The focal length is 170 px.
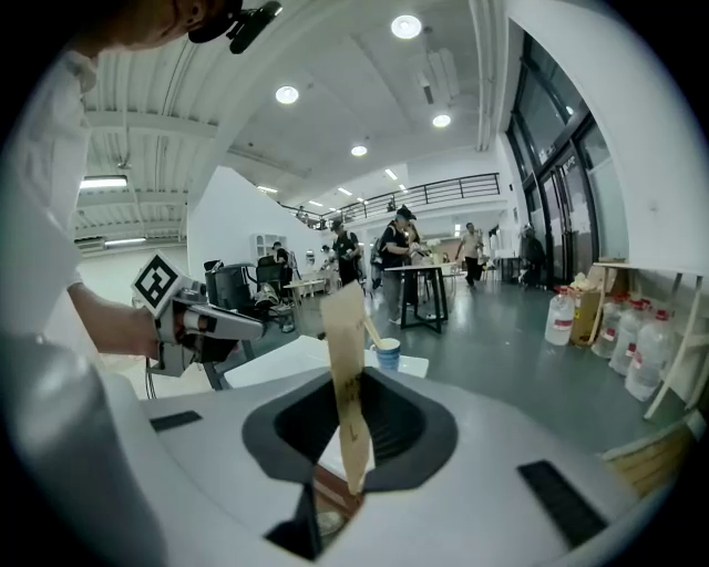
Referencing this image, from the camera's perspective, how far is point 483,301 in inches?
99.39

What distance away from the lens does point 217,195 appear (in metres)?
2.61

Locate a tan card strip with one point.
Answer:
(346, 378)

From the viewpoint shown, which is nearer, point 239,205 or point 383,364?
point 383,364

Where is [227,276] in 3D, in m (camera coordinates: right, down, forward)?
(-1.955, -0.111, 2.126)

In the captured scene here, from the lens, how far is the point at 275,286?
2450 mm

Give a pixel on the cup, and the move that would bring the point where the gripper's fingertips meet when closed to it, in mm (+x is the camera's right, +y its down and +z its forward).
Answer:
(388, 354), offset (90, 145, 332)

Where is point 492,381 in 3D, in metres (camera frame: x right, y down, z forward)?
(0.890, 0.650, 0.834)

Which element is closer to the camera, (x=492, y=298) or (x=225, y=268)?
(x=225, y=268)

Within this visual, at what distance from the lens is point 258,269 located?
247.2cm

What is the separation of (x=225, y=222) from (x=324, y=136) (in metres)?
4.01

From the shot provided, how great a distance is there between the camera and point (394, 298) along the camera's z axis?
2064mm

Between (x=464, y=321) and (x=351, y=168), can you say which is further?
(x=351, y=168)

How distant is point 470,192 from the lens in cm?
437.1

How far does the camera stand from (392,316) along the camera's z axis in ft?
6.98

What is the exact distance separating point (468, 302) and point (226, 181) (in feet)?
18.00

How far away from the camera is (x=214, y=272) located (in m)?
2.19

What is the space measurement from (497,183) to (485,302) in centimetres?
446.0

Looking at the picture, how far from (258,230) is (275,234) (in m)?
0.48
